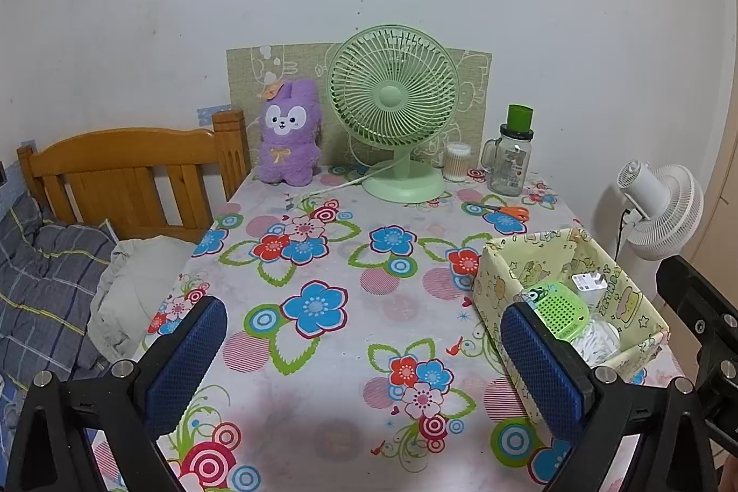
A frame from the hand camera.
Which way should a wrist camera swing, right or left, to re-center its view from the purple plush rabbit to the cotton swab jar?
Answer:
right
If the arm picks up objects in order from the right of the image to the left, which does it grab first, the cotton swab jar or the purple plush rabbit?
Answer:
the cotton swab jar
